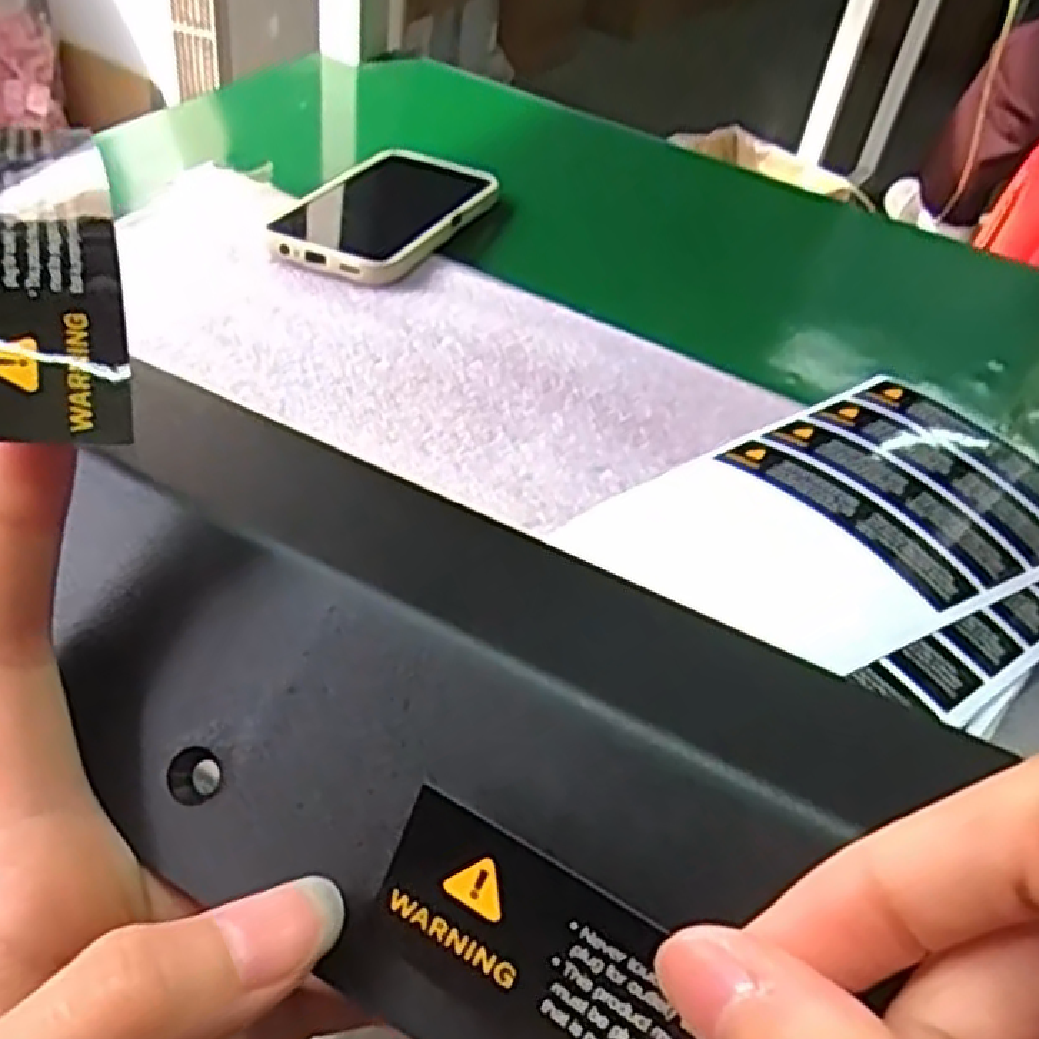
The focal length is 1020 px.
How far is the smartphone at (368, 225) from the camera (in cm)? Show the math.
Opposite edges: (269, 245), (498, 182)
Physical span across the view ≈ 13.9 cm
Apparent span = √((498 - 269)² + (245 - 182)²) = 238 px
Depth = focal length · physical span / apparent span = 1020 · 13.9 / 238 = 59.6 cm
